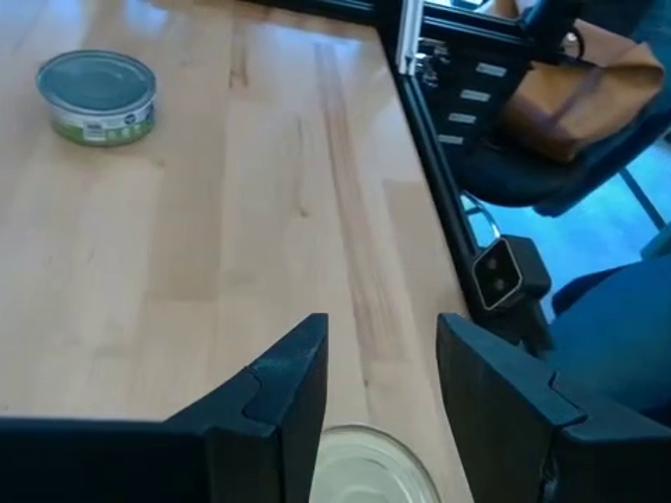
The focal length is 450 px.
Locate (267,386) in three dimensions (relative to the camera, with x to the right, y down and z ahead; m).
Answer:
(-0.010, 0.020, 0.067)

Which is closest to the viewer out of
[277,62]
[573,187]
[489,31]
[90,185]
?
[90,185]

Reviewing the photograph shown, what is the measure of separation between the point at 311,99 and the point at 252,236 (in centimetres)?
19.7

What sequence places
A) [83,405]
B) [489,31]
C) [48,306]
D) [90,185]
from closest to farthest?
[83,405] → [48,306] → [90,185] → [489,31]

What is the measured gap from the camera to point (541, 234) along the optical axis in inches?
62.26

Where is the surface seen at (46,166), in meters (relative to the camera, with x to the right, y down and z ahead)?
(-0.211, -0.062, 0.326)

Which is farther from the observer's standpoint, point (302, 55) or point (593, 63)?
point (593, 63)

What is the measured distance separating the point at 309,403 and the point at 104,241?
273 millimetres

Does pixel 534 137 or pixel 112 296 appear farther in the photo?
pixel 534 137

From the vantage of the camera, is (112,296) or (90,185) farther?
(90,185)

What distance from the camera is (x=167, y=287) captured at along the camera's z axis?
0.960 ft

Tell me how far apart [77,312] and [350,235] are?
19.8 cm

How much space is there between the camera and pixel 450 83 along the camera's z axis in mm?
656

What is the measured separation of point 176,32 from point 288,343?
0.49m

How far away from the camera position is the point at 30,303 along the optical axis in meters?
0.26

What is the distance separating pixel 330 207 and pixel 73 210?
19.0 cm

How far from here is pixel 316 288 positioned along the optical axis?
1.062 ft

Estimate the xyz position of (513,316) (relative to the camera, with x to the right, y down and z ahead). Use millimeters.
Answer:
(125, 46, 319)

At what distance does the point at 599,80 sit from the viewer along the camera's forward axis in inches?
34.05

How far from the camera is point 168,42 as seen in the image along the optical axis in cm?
46.1

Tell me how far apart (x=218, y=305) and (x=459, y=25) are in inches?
20.40

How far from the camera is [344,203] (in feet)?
1.26

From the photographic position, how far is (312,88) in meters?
0.48
